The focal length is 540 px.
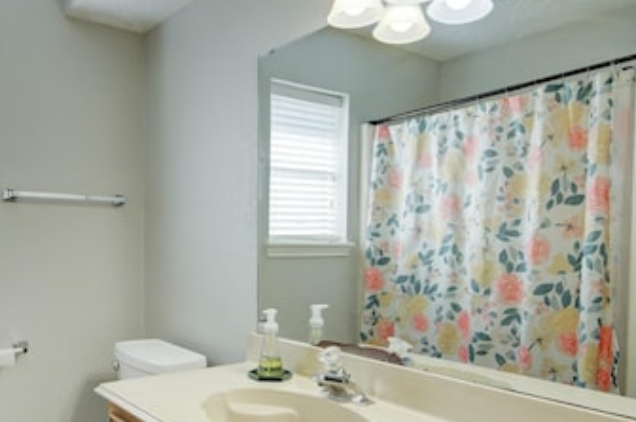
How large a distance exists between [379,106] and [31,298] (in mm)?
1627

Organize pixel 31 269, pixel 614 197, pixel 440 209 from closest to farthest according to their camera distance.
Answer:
1. pixel 614 197
2. pixel 440 209
3. pixel 31 269

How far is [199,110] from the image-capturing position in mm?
2191

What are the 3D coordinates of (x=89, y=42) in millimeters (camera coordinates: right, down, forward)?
(-1043, -761, 2378)

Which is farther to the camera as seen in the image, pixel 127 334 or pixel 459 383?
pixel 127 334

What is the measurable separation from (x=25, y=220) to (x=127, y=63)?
89cm

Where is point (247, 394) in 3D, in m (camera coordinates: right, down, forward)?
(-0.21, 0.52, 1.47)

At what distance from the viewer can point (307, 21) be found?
1779 mm

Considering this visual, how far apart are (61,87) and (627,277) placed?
2.16 m

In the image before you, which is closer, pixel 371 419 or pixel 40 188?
pixel 371 419

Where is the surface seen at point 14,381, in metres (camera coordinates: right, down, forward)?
(-1.29, 0.72, 2.06)

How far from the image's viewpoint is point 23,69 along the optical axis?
2.16 m

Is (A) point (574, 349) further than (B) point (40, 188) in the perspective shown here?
No

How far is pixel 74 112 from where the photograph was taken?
230 cm

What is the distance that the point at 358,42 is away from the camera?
1668 mm

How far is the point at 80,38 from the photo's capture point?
2346 mm

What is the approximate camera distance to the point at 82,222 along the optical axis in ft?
7.56

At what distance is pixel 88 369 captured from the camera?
7.47ft

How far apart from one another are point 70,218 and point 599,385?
2029mm

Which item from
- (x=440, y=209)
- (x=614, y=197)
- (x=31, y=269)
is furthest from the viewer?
(x=31, y=269)

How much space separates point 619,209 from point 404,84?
2.11 feet

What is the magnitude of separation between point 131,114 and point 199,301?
99cm

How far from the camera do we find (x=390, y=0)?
153 cm
